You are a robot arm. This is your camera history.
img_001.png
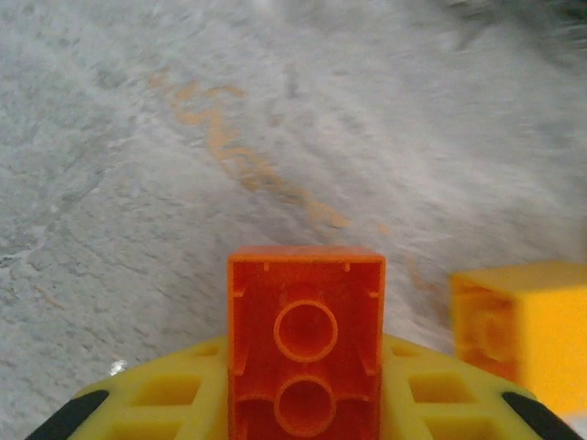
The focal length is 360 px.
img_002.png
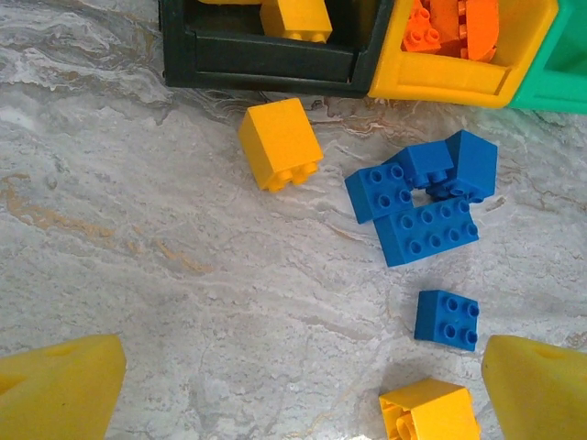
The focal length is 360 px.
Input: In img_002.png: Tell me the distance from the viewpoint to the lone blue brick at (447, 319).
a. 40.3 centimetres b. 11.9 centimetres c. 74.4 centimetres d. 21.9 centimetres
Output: d. 21.9 centimetres
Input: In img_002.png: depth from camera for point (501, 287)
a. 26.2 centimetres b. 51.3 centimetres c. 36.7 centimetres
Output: a. 26.2 centimetres
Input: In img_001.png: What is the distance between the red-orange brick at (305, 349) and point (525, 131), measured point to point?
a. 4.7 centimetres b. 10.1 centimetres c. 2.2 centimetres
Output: b. 10.1 centimetres
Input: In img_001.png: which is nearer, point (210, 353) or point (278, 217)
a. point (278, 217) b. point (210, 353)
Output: b. point (210, 353)
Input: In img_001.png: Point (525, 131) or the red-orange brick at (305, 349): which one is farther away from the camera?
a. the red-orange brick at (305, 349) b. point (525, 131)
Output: b. point (525, 131)
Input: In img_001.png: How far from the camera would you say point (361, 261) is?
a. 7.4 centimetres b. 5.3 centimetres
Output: a. 7.4 centimetres
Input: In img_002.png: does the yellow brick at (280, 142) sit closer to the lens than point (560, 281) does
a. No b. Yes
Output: b. Yes
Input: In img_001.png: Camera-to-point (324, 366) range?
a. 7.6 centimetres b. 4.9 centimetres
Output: a. 7.6 centimetres
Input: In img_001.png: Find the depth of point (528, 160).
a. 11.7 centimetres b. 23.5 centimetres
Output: a. 11.7 centimetres
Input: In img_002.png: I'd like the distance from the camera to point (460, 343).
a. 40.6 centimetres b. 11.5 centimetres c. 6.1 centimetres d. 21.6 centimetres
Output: d. 21.6 centimetres
